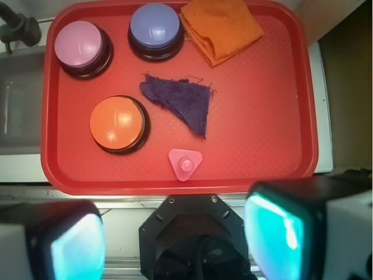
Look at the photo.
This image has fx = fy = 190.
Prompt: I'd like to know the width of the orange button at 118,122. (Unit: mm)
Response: roughly 76 mm

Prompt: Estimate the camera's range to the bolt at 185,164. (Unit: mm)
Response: roughly 270 mm

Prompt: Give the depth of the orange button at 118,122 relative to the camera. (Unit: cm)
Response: roughly 25.1 cm

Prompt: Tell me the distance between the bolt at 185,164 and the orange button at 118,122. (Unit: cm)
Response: roughly 10.6 cm

